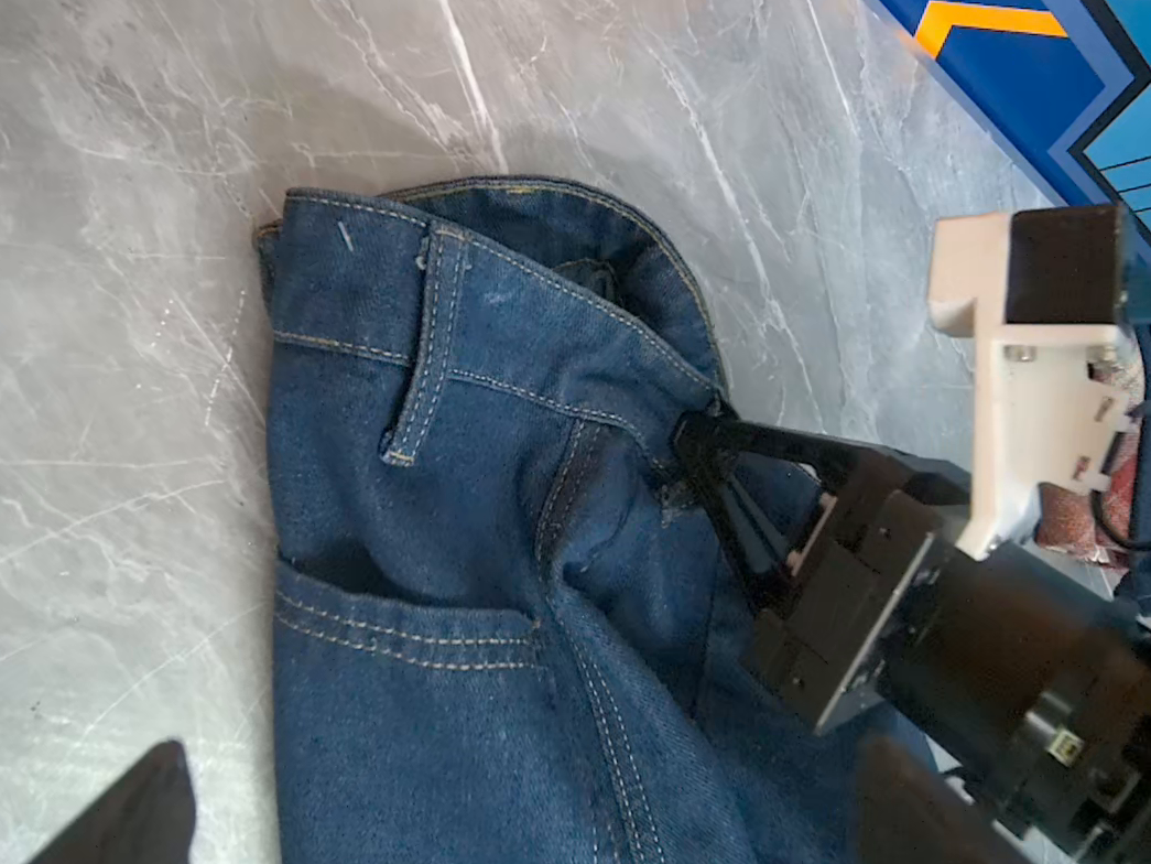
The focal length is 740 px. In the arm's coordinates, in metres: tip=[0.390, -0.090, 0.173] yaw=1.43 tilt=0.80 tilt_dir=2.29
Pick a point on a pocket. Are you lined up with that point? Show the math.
Pocket: pixel (442, 811)
Going straight down, the gripper lands at: (227, 593)
Offset right in the image ≈ 0.053 m
Offset up in the image ≈ -0.057 m
Image right, in the arm's axes = (cos(yaw), sin(yaw)) = (cos(1.43), sin(1.43)) = (0.140, 0.990)
Image up, in the arm's axes = (-sin(yaw), cos(yaw)) = (-0.990, 0.140)
Move = offset right × image right + offset up × image up = 0.053 × (0.140, 0.990) + (-0.057) × (-0.990, 0.140) = (0.064, 0.044) m
Goal = tip + move = (0.390, -0.090) + (0.064, 0.044) = (0.454, -0.046) m
Length of the move = √(0.064² + 0.044²) = 0.078 m
Lined up (within 0.02 m)? 0.078 ≥ 0.02, so no
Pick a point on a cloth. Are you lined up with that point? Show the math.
Cloth: pixel (567, 821)
Going straight down, the gripper lands at: (227, 593)
Offset right in the image ≈ 0.084 m
Offset up in the image ≈ -0.061 m
Image right, in the arm's axes = (cos(yaw), sin(yaw)) = (cos(1.43), sin(1.43)) = (0.140, 0.990)
Image up, in the arm's axes = (-sin(yaw), cos(yaw)) = (-0.990, 0.140)
Move = offset right × image right + offset up × image up = 0.084 × (0.140, 0.990) + (-0.061) × (-0.990, 0.140) = (0.072, 0.075) m
Goal = tip + move = (0.390, -0.090) + (0.072, 0.075) = (0.462, -0.015) m
Length of the move = √(0.072² + 0.075²) = 0.104 m
Lined up (within 0.02 m)? 0.104 ≥ 0.02, so no
